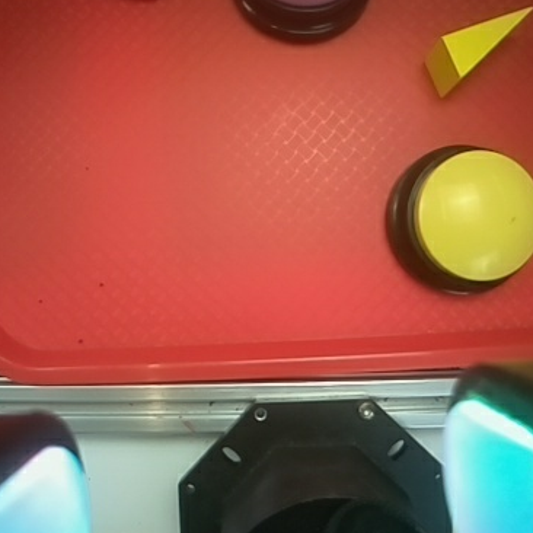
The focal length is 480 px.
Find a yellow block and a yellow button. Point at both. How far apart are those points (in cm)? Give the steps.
Yellow block: pixel (463, 48), depth ≈ 26.6 cm
Yellow button: pixel (479, 206), depth ≈ 25.5 cm
Offset across the image ≈ 9.1 cm
Depth offset = 26.6 - 25.5 = 1.1 cm
Straight-line distance = √(offset across the image² + depth offset²) = √(9.1² + 1.1²) = 9.2 cm
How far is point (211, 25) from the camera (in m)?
0.295
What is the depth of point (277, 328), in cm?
28.7
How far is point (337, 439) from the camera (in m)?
0.261
